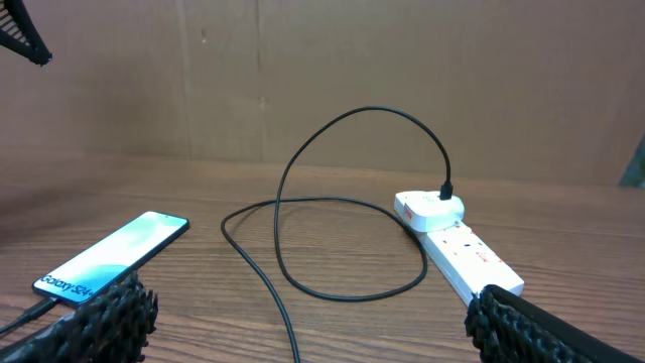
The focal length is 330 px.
Q: What's the along-axis gap between the gripper tips and the socket near [464, 251]?
A: Still 23.0 centimeters.
Q: To center the gripper on the socket near [464, 251], go left or right?
A: From what I can see, right.
